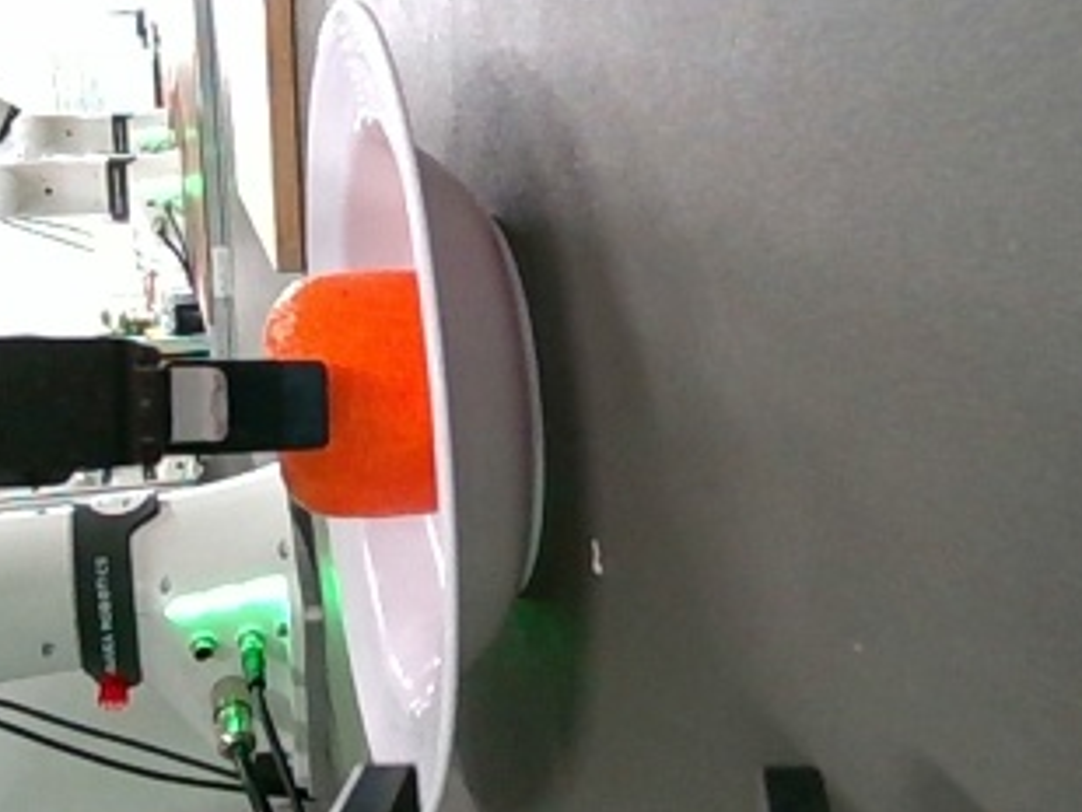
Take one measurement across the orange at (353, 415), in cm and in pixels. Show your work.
Physical size ≈ 6.3 cm
Edges: (340, 270), (363, 518)
Apparent size = √((363 − 340)² + (518 − 270)²) = 249 px
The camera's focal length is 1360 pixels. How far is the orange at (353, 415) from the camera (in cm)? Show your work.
Depth = focal length × physical size / apparent size = 1360 × 6.3 / 249 = 34.4 cm
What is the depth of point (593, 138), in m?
0.276
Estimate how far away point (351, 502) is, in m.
0.346
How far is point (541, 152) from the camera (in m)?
0.312
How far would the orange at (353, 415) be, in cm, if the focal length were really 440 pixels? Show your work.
Depth = focal length × physical size / apparent size = 440 × 6.3 / 249 = 11.1 cm
